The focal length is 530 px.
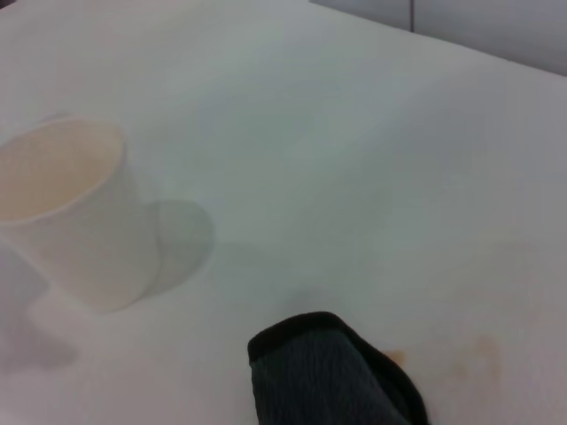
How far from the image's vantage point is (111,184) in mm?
240

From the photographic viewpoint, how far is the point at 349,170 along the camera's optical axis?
33.7cm

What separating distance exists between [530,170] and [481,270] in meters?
0.079

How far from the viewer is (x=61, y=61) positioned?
1.642 ft

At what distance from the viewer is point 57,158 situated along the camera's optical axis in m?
0.281

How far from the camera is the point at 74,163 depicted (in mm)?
285

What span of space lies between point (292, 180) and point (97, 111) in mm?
192

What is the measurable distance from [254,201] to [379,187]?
3.02 inches

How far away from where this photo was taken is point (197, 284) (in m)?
0.295

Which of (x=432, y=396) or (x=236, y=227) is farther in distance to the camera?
(x=236, y=227)

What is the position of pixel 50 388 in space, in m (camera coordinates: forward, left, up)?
(0.266, 0.117, -0.085)

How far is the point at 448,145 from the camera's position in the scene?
33.6 cm

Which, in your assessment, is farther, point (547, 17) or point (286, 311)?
point (547, 17)

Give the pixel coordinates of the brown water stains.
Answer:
[395,358]

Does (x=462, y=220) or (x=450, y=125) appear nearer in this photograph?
(x=462, y=220)

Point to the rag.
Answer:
(328,376)

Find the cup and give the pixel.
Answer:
(75, 212)

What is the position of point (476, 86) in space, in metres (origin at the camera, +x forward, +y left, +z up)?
(0.372, -0.128, 0.088)

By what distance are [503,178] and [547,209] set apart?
31mm

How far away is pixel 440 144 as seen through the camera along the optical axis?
33.8 centimetres
